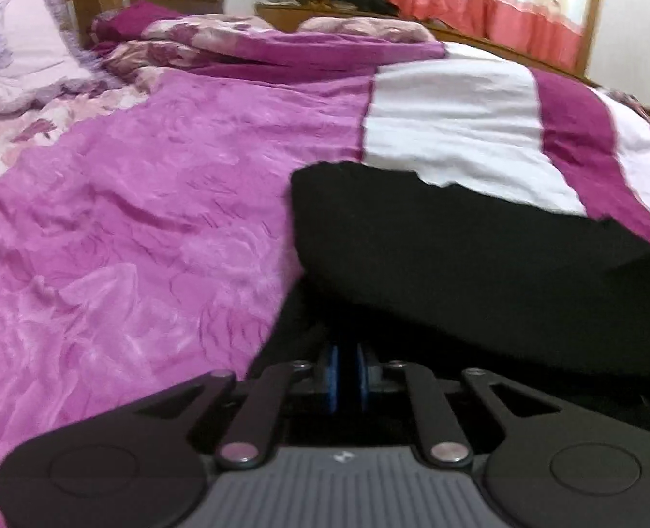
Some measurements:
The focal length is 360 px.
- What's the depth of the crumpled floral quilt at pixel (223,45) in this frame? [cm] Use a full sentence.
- Looking through the camera, the crumpled floral quilt at pixel (223,45) is about 63.8 centimeters away.
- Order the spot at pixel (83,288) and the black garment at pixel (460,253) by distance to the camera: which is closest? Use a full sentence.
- The nearer to the camera, of the spot at pixel (83,288) and the black garment at pixel (460,253), is the spot at pixel (83,288).
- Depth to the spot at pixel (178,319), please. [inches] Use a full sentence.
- The spot at pixel (178,319) sits 6.4 inches from the camera.
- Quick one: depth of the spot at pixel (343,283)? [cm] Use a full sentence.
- Relative to the camera, the spot at pixel (343,283) sits at a depth of 17.6 centimeters.
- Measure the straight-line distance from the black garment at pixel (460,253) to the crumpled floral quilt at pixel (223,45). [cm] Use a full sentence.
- The crumpled floral quilt at pixel (223,45) lies at a distance from the black garment at pixel (460,253) of about 68.3 centimeters.
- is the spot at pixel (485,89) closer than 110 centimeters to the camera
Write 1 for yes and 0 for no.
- 1
